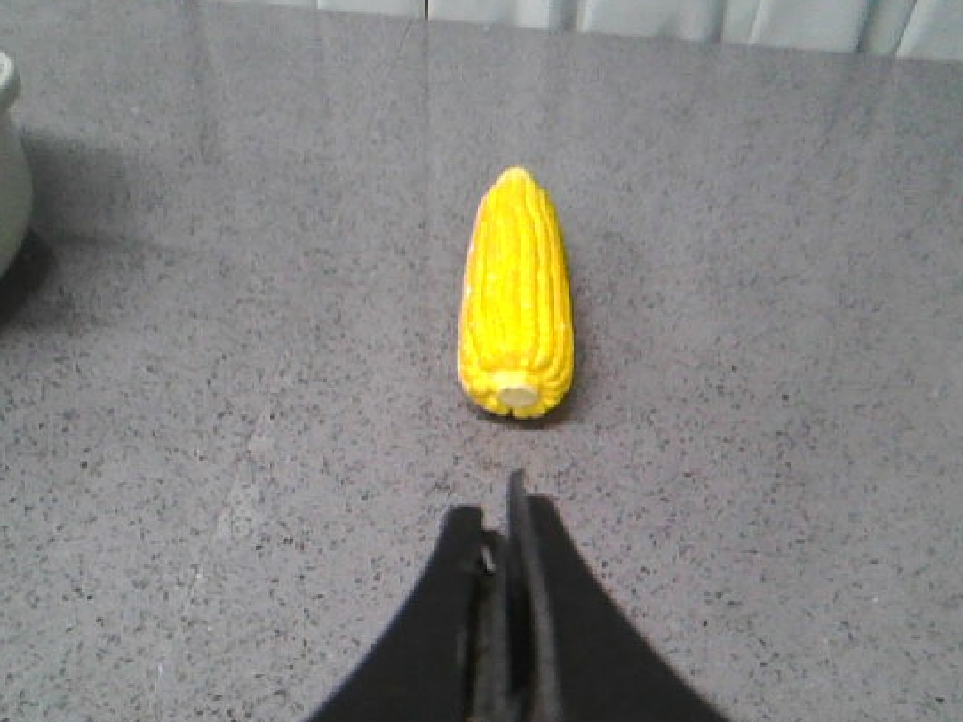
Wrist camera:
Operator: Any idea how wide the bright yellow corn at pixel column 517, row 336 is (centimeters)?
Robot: Probably around 4.8 cm.
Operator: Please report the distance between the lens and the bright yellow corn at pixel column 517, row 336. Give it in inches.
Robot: The bright yellow corn at pixel column 517, row 336 sits about 14.5 in away.
